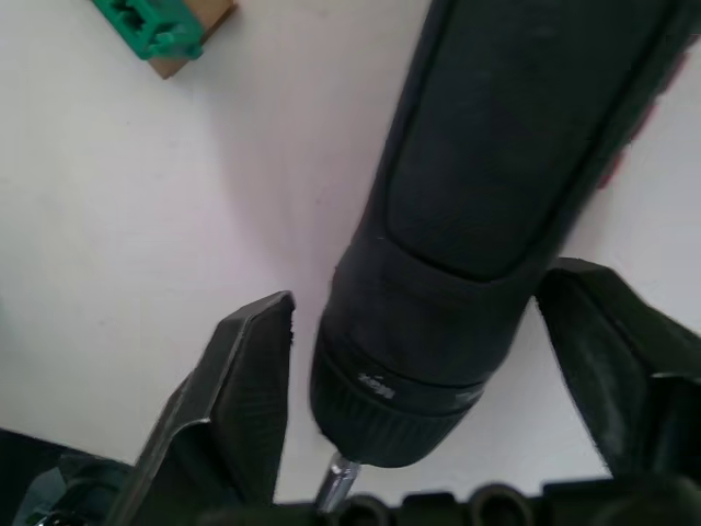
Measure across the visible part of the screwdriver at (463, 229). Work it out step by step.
True span: about 3.4 cm
Edges: (376, 178), (542, 275)
Span in the image = sqrt((542 - 376)^2 + (275 - 178)^2) = 192 px
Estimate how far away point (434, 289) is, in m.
0.077
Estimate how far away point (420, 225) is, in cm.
7.4
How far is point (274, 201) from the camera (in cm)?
10.9
